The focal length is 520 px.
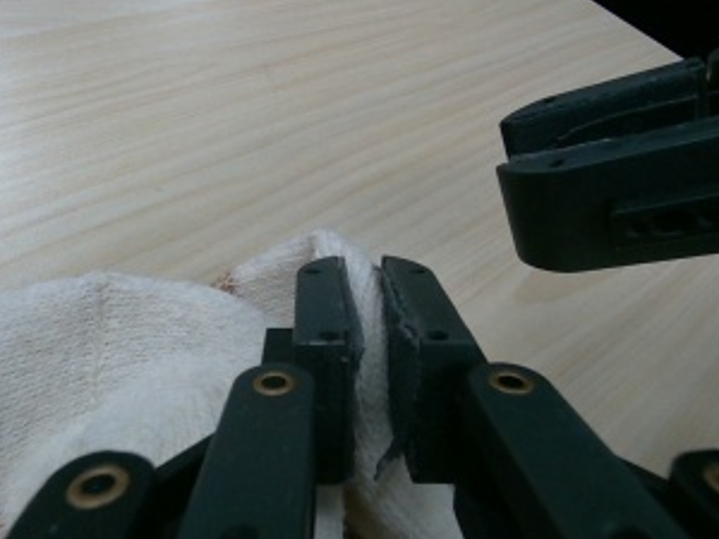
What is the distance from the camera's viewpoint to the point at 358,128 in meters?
0.246

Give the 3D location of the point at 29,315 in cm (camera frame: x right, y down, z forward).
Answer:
(-9.2, 1.3, 13.7)

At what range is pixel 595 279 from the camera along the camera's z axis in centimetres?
23.0

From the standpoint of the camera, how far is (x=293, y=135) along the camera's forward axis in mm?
231

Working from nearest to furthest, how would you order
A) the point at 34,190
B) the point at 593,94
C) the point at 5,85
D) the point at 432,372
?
the point at 432,372 < the point at 593,94 < the point at 34,190 < the point at 5,85

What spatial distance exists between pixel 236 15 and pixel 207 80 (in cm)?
6.0

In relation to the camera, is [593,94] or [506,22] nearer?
[593,94]

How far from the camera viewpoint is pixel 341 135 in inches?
9.46

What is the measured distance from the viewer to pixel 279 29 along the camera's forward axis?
0.276 metres

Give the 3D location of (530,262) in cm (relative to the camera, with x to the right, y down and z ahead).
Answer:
(3.5, -0.2, 11.1)

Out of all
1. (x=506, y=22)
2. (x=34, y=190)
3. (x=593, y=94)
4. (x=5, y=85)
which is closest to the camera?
(x=593, y=94)

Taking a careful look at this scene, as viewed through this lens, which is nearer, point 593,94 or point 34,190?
point 593,94

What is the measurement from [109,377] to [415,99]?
0.670ft

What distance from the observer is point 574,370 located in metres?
0.199

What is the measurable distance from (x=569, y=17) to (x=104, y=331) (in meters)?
0.374

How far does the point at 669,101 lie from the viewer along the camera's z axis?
117 mm

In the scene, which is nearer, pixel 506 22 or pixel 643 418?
pixel 643 418

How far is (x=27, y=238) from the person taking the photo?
167mm

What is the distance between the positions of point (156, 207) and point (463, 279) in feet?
0.399

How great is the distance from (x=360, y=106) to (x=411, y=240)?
0.272ft

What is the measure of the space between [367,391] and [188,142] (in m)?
0.160

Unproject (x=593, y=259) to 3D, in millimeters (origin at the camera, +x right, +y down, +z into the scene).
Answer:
(46, -2, 106)

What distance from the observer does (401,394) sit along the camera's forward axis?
8.5cm
